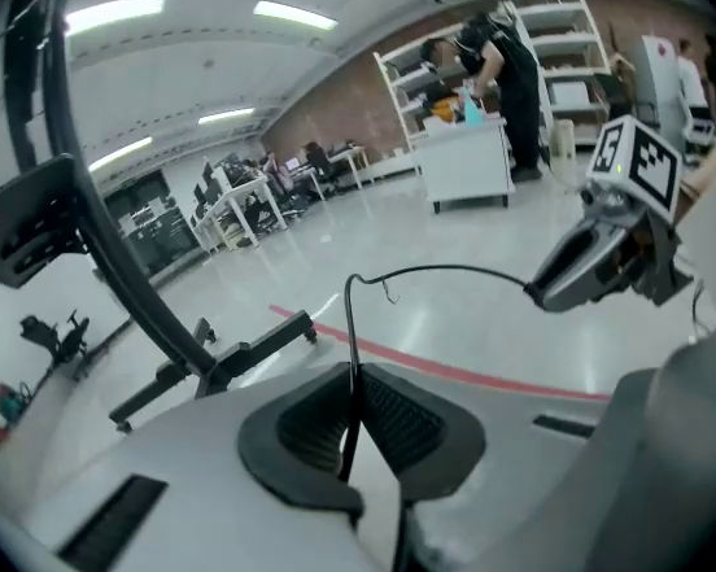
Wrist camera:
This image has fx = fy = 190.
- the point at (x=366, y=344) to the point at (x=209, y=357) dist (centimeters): 38.9
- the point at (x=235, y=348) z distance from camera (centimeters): 42.7
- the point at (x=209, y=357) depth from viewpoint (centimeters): 38.4
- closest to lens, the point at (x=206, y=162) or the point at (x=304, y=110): point at (x=206, y=162)
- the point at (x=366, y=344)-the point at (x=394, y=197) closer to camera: point at (x=366, y=344)
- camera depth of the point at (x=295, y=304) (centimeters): 79.2
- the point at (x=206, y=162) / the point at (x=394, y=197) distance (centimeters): 247.9
